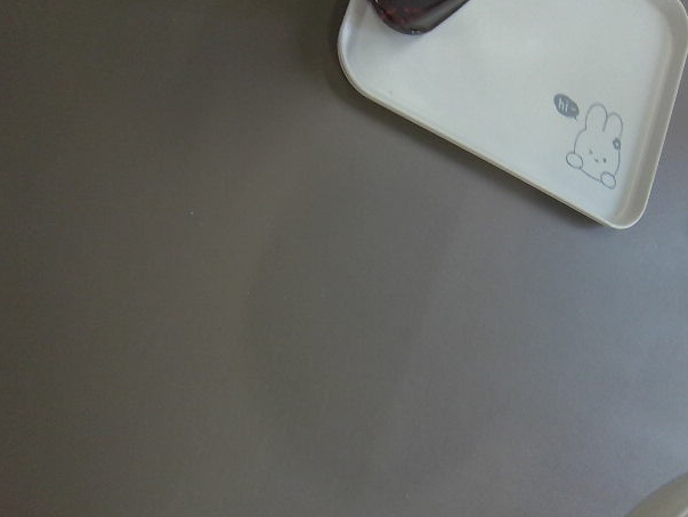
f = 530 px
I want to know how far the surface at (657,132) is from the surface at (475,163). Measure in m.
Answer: 0.200
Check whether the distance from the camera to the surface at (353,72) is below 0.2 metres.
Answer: No.
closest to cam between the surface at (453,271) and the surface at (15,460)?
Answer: surface at (15,460)
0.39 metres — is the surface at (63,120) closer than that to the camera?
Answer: Yes.
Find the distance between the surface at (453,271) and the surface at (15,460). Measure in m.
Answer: 0.308
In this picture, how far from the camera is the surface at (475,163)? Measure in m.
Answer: 0.411
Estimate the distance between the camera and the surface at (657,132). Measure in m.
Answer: 0.480
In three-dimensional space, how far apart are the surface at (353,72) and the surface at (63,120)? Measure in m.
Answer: 0.184
